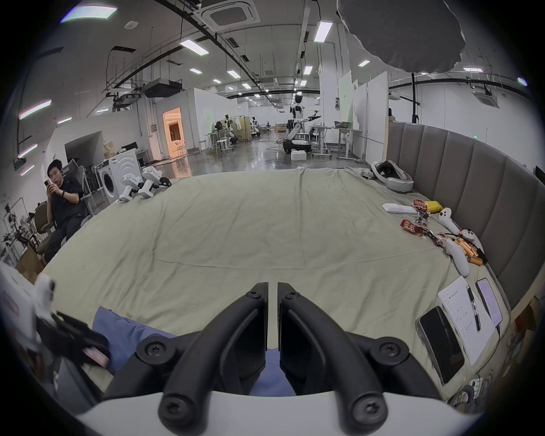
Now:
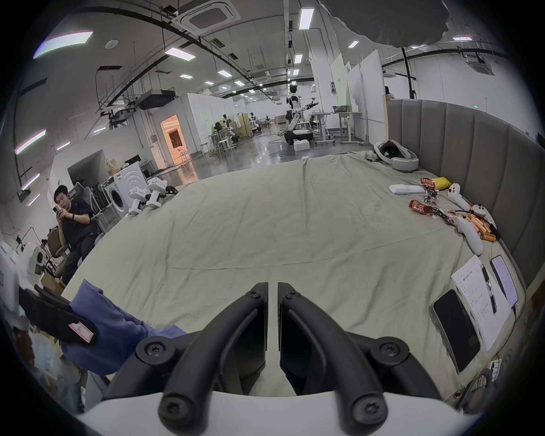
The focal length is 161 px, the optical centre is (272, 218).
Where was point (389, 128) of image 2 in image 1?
[387, 149]
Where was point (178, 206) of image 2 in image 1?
[170, 199]
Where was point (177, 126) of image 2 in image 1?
[178, 119]
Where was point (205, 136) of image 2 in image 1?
[204, 133]
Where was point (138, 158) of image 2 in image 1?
[135, 146]
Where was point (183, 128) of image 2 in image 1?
[184, 122]
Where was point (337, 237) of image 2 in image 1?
[330, 247]
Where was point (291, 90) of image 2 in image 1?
[296, 100]
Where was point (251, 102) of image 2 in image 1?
[255, 106]
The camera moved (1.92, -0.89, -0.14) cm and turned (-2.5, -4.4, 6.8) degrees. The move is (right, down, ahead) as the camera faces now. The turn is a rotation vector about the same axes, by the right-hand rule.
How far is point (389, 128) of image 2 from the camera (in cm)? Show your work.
Match in image 1: (387, 149)
Lens distortion: too large to triangulate
Estimated depth ≈ 74.8 cm
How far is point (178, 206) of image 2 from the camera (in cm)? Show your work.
Match in image 1: (170, 199)
Lens distortion: too large to triangulate
Estimated depth ≈ 73.7 cm
